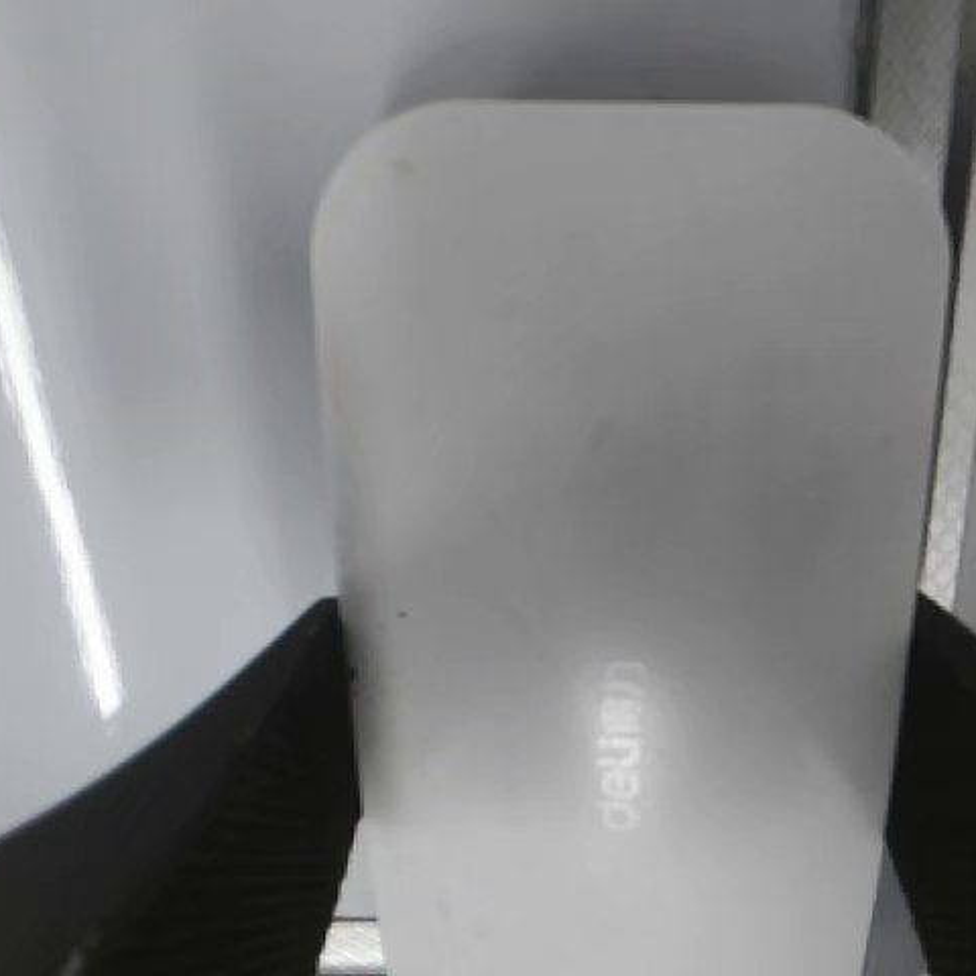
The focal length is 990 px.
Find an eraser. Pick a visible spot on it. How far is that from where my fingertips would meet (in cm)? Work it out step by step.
Where the fingertips would meet: at (619, 660), depth: about 12.1 cm
Eraser: at (625, 407), depth: about 9.8 cm
Ahead = object depth - fingertip depth = 9.8 - 12.1 = -2.3 cm
Right of the fingertips: about 0.1 cm
Down from the fingertips: about -3.0 cm
Straight-line distance = sqrt(ahead^2 + right^2 + down^2) = sqrt((-2.3)^2 + 0.1^2 + (-3.0)^2) = 3.8 cm
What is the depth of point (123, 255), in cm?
12.6
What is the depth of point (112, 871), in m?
0.067
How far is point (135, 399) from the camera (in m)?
0.133
